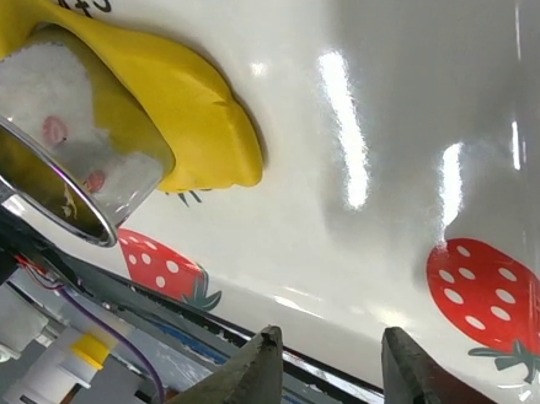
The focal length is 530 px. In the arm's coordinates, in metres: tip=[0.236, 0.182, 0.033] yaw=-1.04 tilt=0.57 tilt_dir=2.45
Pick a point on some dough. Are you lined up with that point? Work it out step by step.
Dough: at (177, 103)
Where the gripper would land: (386, 249)
Gap right in the picture: about -0.062 m
Gap up in the picture: about 0.036 m
Picture right, in the arm's axes = (cos(yaw), sin(yaw)) = (cos(-1.04), sin(-1.04)) = (0.506, -0.862)
Picture up, in the arm's axes = (-sin(yaw), cos(yaw)) = (0.862, 0.506)
Move = gap right * picture right + gap up * picture up = -0.062 * (0.506, -0.862) + 0.036 * (0.862, 0.506) = (0.000, 0.072) m
Goal = tip + move = (0.236, 0.182) + (0.000, 0.072) = (0.236, 0.254) m
Length of the move = sqrt(0.000^2 + 0.072^2) = 0.072 m
Lined up (within 0.02 m)? 0.072 >= 0.02, so no
